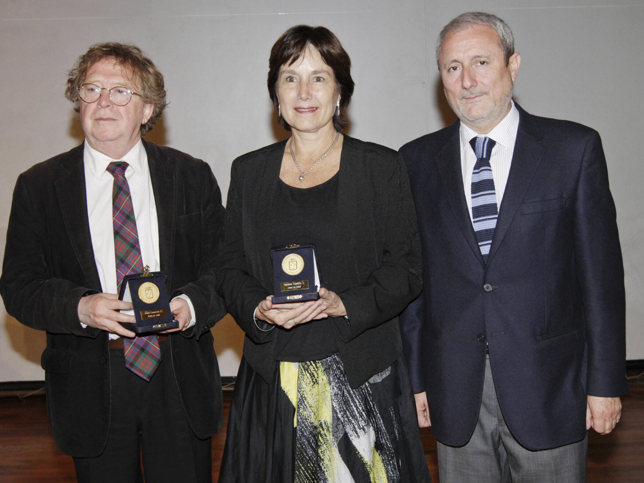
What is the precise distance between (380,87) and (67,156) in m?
3.05

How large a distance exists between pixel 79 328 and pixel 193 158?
2.49ft

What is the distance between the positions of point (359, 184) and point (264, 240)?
37cm

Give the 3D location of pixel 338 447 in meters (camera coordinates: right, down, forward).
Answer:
(0.05, 0.66, 1.88)

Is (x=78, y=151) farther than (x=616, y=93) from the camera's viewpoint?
No

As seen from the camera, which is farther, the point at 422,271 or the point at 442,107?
the point at 442,107

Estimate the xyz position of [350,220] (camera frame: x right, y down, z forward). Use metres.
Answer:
(0.09, -0.07, 1.94)

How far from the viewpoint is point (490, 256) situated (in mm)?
1882

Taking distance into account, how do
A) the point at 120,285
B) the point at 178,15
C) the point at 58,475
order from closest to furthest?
1. the point at 120,285
2. the point at 58,475
3. the point at 178,15

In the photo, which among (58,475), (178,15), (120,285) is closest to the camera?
(120,285)

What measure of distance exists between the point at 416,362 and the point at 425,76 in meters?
3.14

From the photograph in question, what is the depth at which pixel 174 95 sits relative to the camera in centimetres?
467

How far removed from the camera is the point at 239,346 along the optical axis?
4.83 m

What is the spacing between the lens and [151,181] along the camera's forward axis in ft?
6.94

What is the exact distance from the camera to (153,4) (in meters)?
4.58

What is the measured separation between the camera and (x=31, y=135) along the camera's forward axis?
4.69 meters

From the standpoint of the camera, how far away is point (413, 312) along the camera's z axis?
211cm

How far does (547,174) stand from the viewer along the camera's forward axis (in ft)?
6.19

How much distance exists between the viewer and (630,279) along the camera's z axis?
4905mm

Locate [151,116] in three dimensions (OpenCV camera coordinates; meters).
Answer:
(-0.64, -0.47, 2.22)

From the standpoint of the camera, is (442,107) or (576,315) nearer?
(576,315)

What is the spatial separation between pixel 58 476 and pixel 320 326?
7.91 feet

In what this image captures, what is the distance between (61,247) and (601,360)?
1821mm
